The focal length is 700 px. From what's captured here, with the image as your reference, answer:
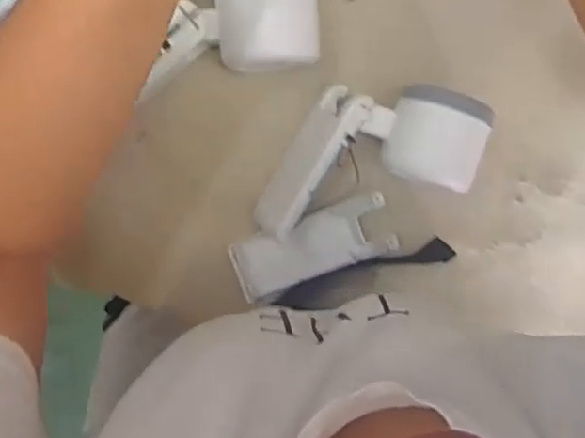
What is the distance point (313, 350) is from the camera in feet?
1.10

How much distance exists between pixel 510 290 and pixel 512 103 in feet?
0.41

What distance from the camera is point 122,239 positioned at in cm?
44.7

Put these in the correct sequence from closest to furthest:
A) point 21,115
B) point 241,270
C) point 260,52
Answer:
point 21,115 < point 260,52 < point 241,270

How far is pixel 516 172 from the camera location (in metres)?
0.47

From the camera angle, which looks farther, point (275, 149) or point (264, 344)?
point (275, 149)

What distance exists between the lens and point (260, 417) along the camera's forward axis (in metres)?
0.29

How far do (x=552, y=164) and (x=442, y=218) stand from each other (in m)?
0.08

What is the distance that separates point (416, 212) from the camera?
1.541 feet

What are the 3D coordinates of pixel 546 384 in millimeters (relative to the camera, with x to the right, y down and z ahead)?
(103, 67, 288)

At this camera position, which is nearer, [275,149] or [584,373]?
[584,373]

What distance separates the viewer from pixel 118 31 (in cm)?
30.0

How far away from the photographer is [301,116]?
447 mm

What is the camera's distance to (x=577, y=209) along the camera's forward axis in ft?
1.54

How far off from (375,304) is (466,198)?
0.487 feet

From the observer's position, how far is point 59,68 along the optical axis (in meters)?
0.30

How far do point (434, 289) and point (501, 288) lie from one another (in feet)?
0.15

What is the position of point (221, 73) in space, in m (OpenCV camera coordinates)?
(-0.045, -0.091, 0.439)

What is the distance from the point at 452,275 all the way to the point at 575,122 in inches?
5.13

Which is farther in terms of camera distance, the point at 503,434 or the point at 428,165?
the point at 428,165

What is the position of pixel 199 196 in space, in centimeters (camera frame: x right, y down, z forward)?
(-6.0, -1.4, 45.2)

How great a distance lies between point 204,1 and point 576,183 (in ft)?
0.89

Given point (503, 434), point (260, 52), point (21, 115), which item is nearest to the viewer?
point (503, 434)
